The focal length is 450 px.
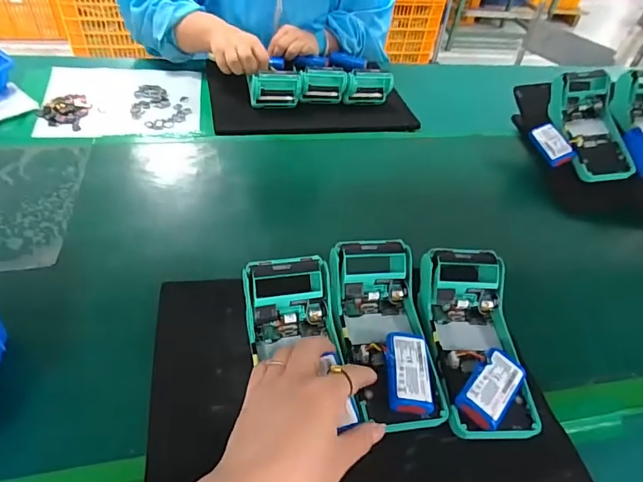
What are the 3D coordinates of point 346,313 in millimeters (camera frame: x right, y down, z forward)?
(24, 72, 441)

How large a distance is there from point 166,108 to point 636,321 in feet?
2.54

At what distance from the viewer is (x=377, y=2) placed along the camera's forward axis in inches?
35.77

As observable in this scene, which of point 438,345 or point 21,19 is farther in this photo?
point 21,19

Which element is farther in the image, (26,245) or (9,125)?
(9,125)

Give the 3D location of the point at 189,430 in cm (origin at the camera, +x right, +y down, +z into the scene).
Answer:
(-10.3, 14.8, 35.1)

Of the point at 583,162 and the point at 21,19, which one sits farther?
the point at 21,19

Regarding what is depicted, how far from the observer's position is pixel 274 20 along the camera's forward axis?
87.8 centimetres

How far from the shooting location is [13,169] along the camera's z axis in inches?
22.04

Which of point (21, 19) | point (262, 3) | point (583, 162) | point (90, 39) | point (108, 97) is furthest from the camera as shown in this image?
point (21, 19)

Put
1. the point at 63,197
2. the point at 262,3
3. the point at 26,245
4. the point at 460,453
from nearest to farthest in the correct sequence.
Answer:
the point at 460,453 → the point at 26,245 → the point at 63,197 → the point at 262,3

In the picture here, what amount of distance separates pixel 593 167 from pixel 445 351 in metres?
0.43

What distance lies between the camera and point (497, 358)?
1.268 feet

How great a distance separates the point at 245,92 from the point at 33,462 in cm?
59.6

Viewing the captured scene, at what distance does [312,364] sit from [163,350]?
151mm

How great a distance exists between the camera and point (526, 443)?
367 mm

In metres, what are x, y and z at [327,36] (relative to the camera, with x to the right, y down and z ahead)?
(0.011, -0.397, 0.870)

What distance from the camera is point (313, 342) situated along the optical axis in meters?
0.35

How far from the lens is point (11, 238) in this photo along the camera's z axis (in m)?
0.48

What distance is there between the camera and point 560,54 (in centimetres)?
208.5

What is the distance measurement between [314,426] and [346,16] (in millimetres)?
837

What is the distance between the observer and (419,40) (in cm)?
215.1

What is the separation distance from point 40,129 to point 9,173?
0.403 ft
